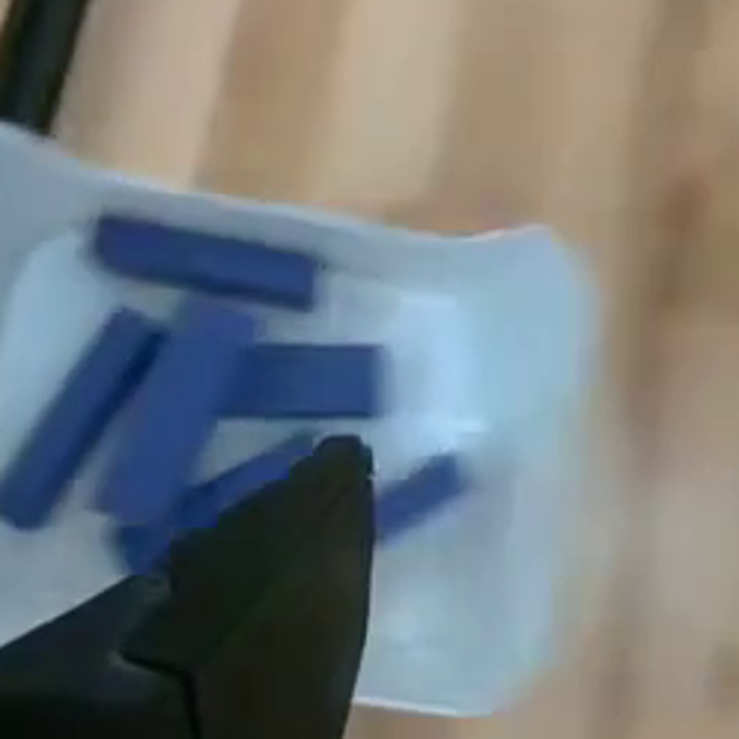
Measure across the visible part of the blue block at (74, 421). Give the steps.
True size ≈ 7.3 cm
Edges: (7, 521), (144, 319)
Size in the image = √((144 − 7)² + (521 − 319)²) = 244 px
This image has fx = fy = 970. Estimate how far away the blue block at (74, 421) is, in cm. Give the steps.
Depth = focal length × true size / size in the image = 970 × 7.3 / 244 = 29.0 cm
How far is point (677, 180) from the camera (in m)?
0.385
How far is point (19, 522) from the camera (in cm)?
29.3
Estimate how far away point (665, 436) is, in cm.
36.2
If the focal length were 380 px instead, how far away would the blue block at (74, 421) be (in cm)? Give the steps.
Depth = focal length × true size / size in the image = 380 × 7.3 / 244 = 11.4 cm
